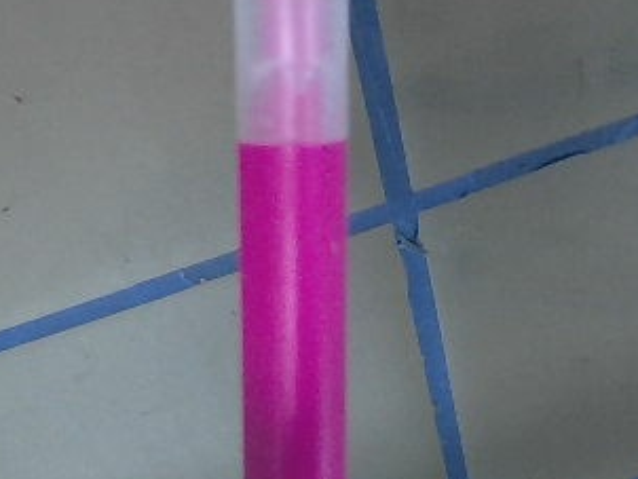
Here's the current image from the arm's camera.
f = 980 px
Input: How far from the camera would you say the spot at pixel (1, 442) is in millimetres? No need to be exact.
Output: around 396 millimetres
Input: Please compute the straight-line distance between the spot at pixel (457, 247) and the spot at pixel (140, 125). I need it in millimetres. No need to be exact.
Output: around 139 millimetres
Input: Is the spot at pixel (140, 125) nearer to the camera than the spot at pixel (9, 397), or the other way round?
Output: the spot at pixel (140, 125)
Input: which one is more distant the spot at pixel (265, 330) or the spot at pixel (203, 39)
Output: the spot at pixel (203, 39)
Input: Looking at this photo, what's the depth of the spot at pixel (457, 247) in millimetres? No need to be exact.
Output: around 389 millimetres
